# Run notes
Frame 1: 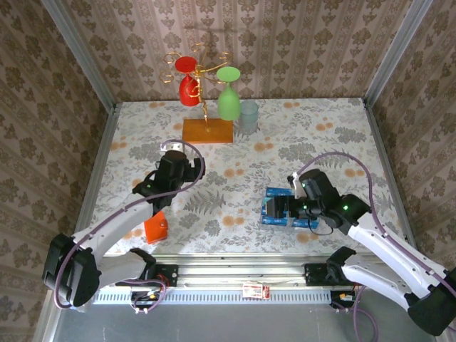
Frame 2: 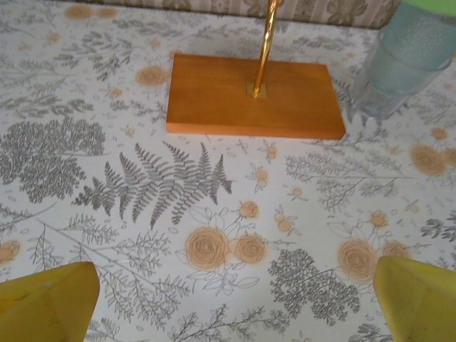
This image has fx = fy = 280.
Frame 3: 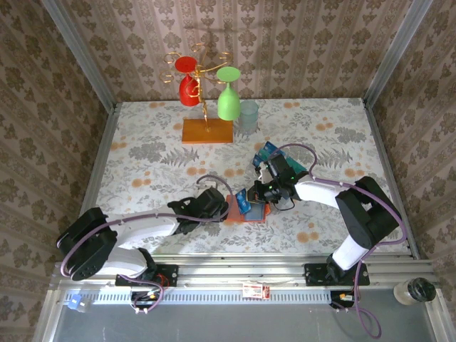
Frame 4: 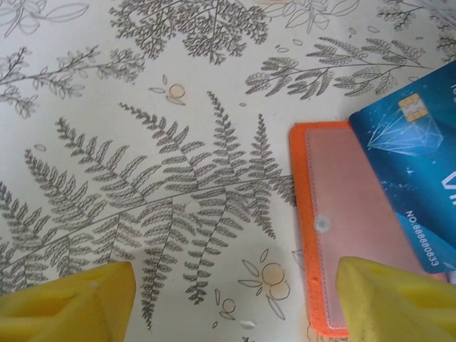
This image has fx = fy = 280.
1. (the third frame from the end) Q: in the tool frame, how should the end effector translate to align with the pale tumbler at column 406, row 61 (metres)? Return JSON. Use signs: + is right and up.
{"right_m": 0.184, "up_m": 0.050}
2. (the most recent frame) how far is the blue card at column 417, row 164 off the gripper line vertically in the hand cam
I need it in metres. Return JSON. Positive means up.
{"up_m": 0.019}
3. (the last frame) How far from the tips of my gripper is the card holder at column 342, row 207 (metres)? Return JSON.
{"answer_m": 0.072}
